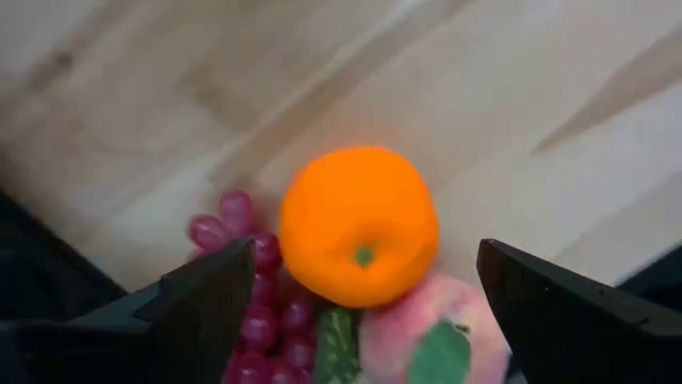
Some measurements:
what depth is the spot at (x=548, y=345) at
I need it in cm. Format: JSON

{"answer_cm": 7.6}

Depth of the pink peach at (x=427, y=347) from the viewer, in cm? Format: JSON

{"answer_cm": 16.4}

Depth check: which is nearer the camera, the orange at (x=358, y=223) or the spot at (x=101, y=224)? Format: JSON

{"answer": "orange at (x=358, y=223)"}

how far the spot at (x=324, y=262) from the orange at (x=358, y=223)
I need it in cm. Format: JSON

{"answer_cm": 2.5}

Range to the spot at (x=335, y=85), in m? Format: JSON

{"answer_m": 0.186}

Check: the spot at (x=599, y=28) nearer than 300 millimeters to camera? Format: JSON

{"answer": true}

